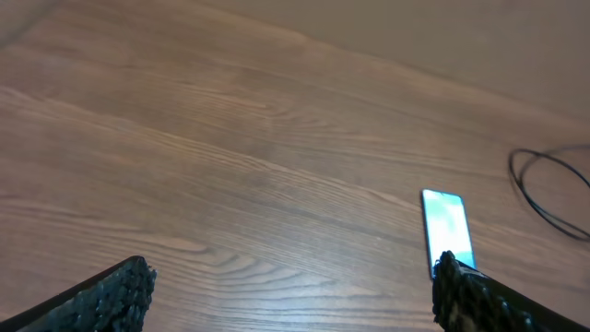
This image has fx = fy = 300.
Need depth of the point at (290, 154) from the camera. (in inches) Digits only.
20.5
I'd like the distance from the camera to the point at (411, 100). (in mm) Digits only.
655
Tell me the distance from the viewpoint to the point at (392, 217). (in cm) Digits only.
49.1
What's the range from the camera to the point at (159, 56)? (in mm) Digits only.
584
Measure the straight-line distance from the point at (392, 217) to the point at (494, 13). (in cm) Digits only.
47.1
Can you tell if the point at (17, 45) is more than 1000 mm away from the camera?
No
